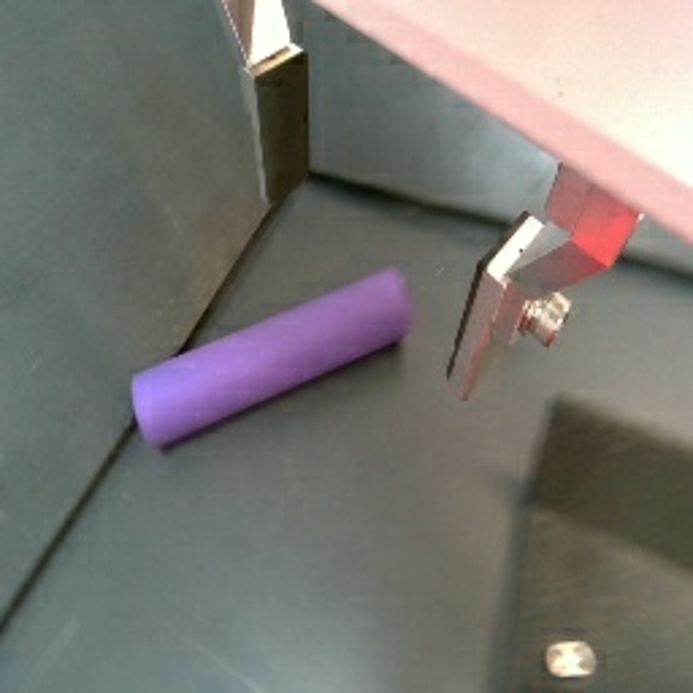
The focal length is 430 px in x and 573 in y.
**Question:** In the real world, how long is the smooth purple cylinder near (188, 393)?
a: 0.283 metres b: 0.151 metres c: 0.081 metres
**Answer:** b: 0.151 metres

